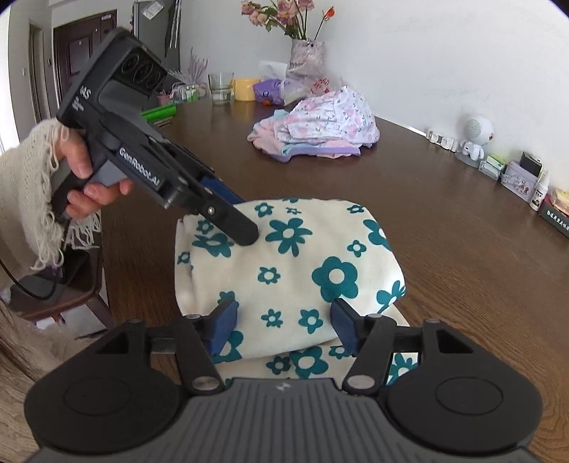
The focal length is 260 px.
<question>Depth reading at the surface at (196, 422)? Roughly is fine. Spell it out.</question>
<answer>four centimetres</answer>
<question>Is the surface at (63, 276) more distant from the camera than 40 centimetres?</question>
<answer>yes</answer>
<question>Let me know the depth of the surface at (211, 122). Roughly is fine. Spell it out.</question>
<answer>fifty-nine centimetres</answer>
<question>The surface at (203, 20) is how far from the camera? Roughly is fine. Spell it out.</question>
<answer>one hundred sixty-four centimetres</answer>
<question>Seen from the camera, which is farther off, the surface at (197, 82) or the surface at (275, 174)?</question>
<answer>the surface at (197, 82)</answer>
<question>Looking at this photo, what's the depth of the surface at (205, 64)? Roughly is fine. Spell it out.</question>
<answer>one hundred eighty-six centimetres</answer>
